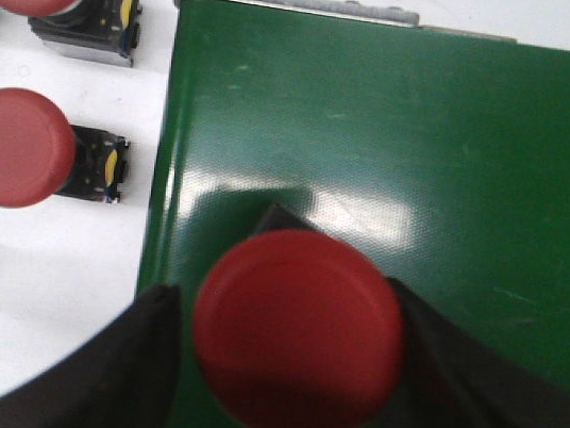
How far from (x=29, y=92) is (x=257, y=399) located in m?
0.123

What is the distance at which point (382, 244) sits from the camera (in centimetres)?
17.0

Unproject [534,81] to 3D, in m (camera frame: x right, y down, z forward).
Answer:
(0.080, -0.043, 0.171)

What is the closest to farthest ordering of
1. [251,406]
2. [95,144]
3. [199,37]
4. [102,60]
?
1. [251,406]
2. [199,37]
3. [95,144]
4. [102,60]

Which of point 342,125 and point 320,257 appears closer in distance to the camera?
point 320,257

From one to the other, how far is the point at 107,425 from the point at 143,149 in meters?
0.175

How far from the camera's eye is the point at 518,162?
171 mm

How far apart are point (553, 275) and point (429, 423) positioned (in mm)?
102

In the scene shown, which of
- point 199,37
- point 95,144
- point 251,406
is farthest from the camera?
point 95,144

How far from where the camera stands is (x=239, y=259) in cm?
9.9

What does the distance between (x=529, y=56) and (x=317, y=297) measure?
0.401 feet

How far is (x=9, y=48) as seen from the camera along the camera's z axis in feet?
0.763

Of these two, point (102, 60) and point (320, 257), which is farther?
point (102, 60)

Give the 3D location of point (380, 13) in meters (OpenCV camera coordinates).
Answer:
(0.031, -0.065, 0.168)

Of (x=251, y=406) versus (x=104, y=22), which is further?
(x=104, y=22)

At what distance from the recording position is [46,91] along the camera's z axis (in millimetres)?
233

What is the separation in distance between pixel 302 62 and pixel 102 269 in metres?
0.134

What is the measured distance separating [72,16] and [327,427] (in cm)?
16.1

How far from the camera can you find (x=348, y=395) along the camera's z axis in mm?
98

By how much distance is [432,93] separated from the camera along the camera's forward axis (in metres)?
0.170

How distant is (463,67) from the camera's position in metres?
0.170

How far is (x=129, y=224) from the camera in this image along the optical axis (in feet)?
0.773

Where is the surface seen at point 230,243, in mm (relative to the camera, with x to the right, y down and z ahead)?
(-18, 9, 168)
